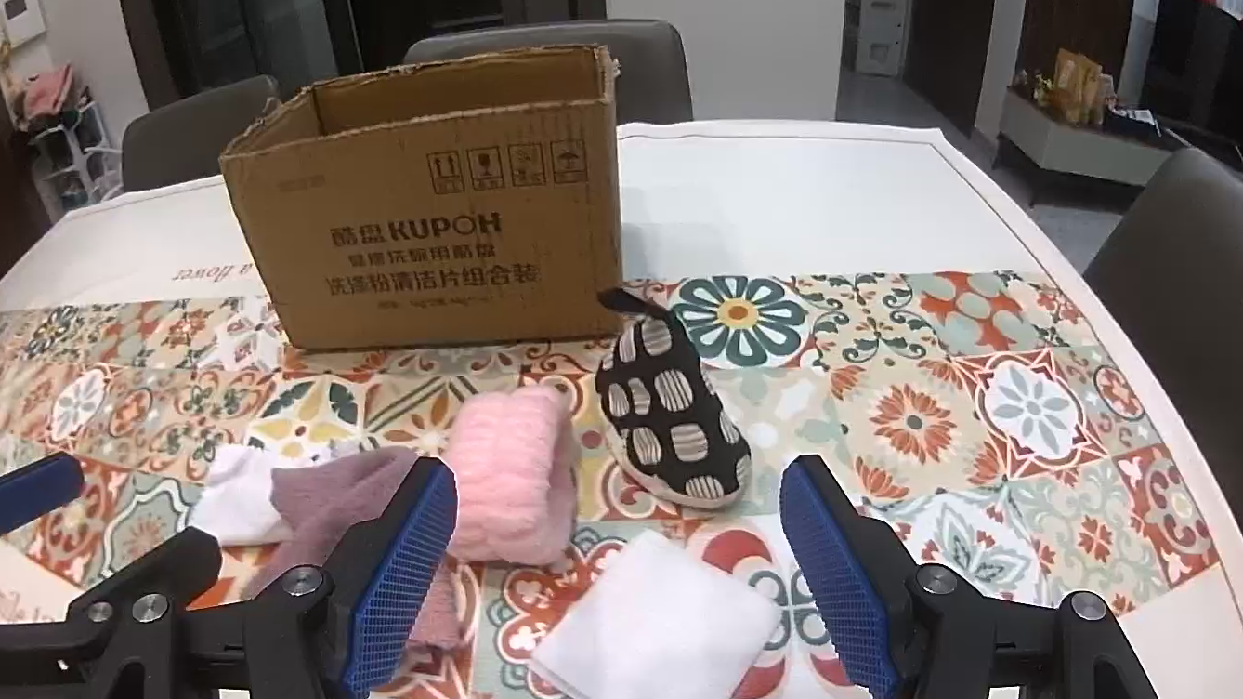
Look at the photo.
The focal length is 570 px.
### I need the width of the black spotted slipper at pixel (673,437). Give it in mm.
Around 93 mm.

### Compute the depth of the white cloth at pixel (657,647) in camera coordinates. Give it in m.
Around 0.208 m.

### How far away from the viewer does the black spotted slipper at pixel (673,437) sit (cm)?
Around 25.2 cm.

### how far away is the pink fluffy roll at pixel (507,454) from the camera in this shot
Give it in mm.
Around 229 mm.

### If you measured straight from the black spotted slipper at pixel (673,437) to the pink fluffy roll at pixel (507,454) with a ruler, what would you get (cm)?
Around 7.4 cm.

